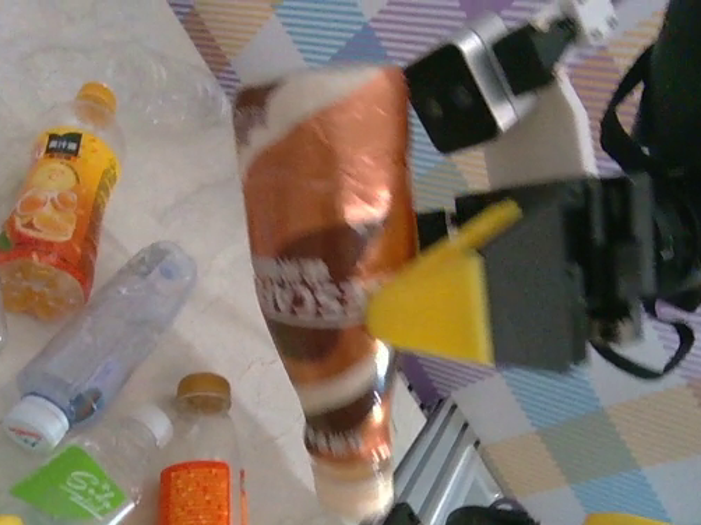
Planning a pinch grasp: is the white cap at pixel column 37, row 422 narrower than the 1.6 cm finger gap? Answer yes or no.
no
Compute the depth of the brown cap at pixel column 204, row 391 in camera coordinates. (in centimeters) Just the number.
39.6
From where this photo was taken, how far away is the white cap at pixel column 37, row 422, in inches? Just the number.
12.0
